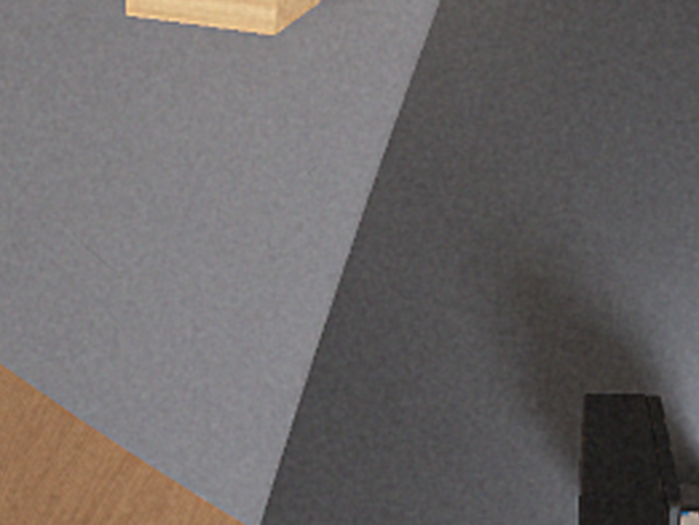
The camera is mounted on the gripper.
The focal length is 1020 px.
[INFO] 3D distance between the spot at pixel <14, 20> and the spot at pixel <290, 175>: 133 millimeters.
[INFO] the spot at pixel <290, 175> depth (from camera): 396 millimeters.
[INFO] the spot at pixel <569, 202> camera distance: 372 millimeters.
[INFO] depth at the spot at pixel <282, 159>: 394 millimeters.
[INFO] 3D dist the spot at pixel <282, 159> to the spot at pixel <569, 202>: 112 millimeters.
